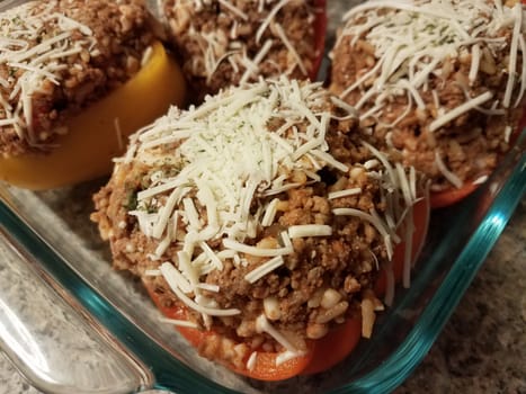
Operator: In the real world, how wide is the cheese topping at column 242, row 186?
1) 0.172 m
2) 0.068 m
3) 0.108 m
4) 0.043 m
Robot: 2) 0.068 m
